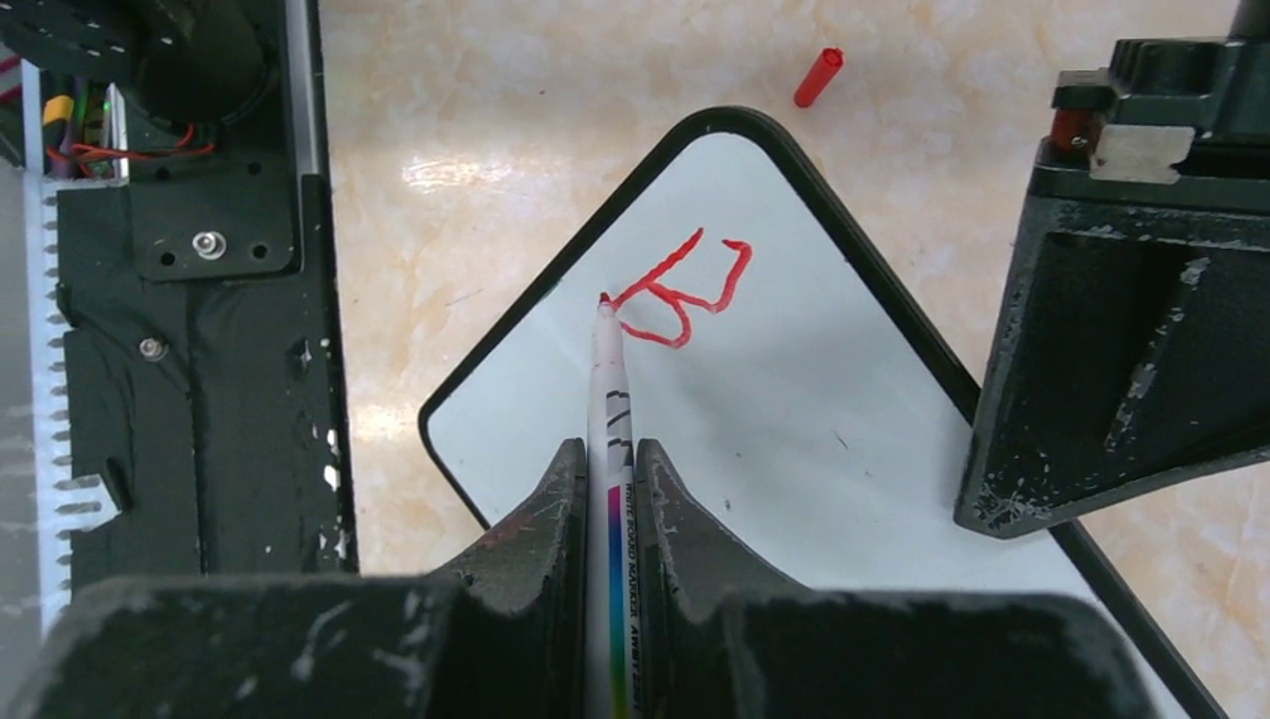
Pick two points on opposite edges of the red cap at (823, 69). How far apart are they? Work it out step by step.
Actual size ≈ 3.5 cm
Endpoints: (796, 103), (839, 50)
Size in the image = √((839 − 796)² + (103 − 50)²) = 68 px
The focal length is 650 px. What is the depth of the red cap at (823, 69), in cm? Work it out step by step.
Distance = focal length × actual size ÷ size in the image = 650 × 3.5 ÷ 68 = 33.5 cm
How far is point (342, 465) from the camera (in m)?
0.306
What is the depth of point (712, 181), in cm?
16.0
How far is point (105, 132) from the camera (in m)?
0.300
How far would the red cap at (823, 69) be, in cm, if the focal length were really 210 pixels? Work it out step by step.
Distance = focal length × actual size ÷ size in the image = 210 × 3.5 ÷ 68 = 10.8 cm
